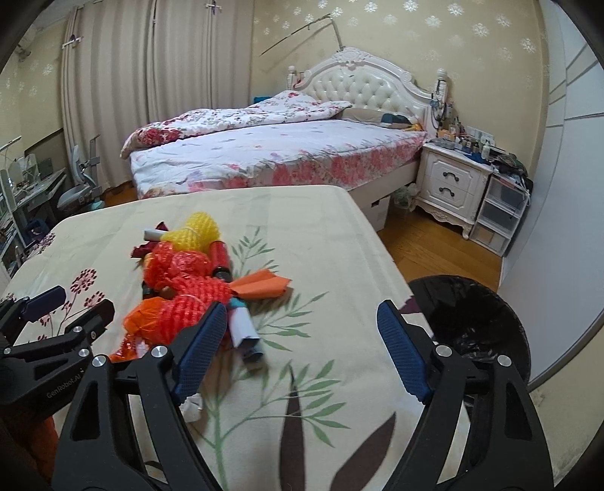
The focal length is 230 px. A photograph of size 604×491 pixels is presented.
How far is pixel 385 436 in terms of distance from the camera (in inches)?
4.64

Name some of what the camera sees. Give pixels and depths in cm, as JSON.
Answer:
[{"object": "white nightstand", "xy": [449, 185], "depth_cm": 136.4}, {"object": "white paper roll", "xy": [244, 325], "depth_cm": 17.0}, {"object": "black lined bin", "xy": [472, 321], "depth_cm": 33.4}]

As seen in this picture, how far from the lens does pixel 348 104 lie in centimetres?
177.8

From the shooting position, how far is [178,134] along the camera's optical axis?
40.92 inches

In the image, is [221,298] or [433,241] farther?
[433,241]

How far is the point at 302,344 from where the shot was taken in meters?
0.19

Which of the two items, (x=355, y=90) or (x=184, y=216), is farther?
(x=355, y=90)

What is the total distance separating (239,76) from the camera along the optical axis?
95.83 inches

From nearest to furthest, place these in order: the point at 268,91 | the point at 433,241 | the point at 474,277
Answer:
the point at 474,277 < the point at 433,241 < the point at 268,91

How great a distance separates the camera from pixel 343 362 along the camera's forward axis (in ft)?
0.57

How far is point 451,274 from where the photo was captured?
1146 mm

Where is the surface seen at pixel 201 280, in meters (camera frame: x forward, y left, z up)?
(0.180, 0.085, -0.030)

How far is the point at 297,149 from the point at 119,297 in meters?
0.74

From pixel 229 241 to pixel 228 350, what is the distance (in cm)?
16.5

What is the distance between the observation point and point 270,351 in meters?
0.18

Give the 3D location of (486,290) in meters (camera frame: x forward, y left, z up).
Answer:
(0.314, -0.326, -0.082)

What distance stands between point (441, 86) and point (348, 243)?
6.311 feet

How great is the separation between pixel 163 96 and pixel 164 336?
2.90 m
